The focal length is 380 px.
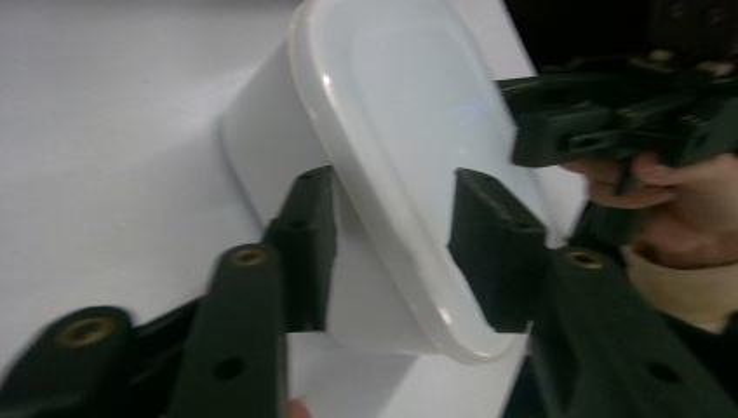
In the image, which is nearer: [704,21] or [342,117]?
[342,117]

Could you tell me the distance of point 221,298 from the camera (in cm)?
6.0

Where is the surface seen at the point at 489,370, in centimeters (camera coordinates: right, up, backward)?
(7.3, -9.7, -22.7)

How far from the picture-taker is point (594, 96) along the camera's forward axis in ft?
0.668

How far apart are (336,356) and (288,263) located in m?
0.091

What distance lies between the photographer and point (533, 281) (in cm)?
7.7

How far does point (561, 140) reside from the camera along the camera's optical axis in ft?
0.523

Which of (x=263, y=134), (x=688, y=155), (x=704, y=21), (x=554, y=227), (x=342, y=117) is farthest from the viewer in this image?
(x=554, y=227)

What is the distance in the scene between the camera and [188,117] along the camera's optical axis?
13.6 cm

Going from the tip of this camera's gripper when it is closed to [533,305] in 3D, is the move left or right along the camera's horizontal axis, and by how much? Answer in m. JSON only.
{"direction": "right", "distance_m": 0.030}

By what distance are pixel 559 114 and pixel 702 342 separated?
0.370 ft

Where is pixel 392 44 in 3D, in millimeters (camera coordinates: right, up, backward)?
(8, 54, -123)

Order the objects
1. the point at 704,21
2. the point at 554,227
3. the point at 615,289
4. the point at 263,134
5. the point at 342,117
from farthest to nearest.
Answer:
the point at 554,227 → the point at 704,21 → the point at 263,134 → the point at 342,117 → the point at 615,289

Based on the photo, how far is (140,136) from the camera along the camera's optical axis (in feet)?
0.399

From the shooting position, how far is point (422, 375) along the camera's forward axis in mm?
183

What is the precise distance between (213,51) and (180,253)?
83 millimetres

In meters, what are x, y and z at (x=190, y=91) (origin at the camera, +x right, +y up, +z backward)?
(-0.066, 0.044, -0.139)

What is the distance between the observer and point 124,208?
113 mm

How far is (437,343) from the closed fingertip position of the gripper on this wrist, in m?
0.046

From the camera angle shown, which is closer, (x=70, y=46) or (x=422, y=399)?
(x=70, y=46)

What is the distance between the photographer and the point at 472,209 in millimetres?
91

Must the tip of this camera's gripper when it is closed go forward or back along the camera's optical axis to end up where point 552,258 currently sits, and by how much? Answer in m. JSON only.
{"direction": "back", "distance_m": 0.035}

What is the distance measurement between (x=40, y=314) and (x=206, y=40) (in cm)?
11.0

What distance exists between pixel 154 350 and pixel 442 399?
0.534ft

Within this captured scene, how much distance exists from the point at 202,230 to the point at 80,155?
0.040 metres

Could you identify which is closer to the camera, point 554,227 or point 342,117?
point 342,117

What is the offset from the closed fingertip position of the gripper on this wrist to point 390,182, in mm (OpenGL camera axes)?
(1, 3, 4)
